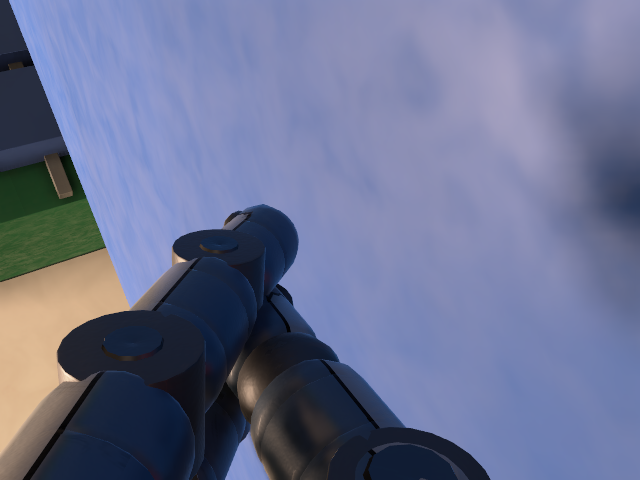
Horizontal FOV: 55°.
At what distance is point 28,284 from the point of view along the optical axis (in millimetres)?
4385

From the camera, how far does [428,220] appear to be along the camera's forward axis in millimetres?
181

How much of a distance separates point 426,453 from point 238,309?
0.04 m

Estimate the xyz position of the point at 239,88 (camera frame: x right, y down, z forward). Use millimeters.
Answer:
(-36, -67, 271)

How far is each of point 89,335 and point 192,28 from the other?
251 millimetres

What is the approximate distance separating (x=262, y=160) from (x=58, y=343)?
178.70 inches

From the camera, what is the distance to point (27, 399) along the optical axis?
13.782 feet

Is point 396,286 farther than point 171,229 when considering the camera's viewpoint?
No

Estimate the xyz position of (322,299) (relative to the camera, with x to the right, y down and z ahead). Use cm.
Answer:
(0.1, 2.6, 26.9)

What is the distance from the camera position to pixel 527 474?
180 mm

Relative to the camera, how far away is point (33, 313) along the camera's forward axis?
14.268 ft

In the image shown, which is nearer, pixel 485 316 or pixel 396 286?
pixel 485 316

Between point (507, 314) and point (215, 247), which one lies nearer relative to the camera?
point (215, 247)

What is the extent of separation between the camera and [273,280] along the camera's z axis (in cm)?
11.5

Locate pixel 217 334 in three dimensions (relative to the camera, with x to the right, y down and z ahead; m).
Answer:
(-0.015, 0.013, 0.087)

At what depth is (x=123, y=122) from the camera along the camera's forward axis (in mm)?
506

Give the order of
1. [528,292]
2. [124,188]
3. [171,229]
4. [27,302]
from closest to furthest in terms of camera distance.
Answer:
[528,292] < [171,229] < [124,188] < [27,302]

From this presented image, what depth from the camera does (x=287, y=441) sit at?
0.273 feet

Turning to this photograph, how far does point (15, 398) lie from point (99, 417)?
15.484 feet

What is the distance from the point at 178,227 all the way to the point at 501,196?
342 mm

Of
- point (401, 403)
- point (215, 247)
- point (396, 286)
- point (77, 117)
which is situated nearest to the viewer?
point (215, 247)

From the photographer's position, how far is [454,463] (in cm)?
7.5

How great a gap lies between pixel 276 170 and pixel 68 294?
4.59 m
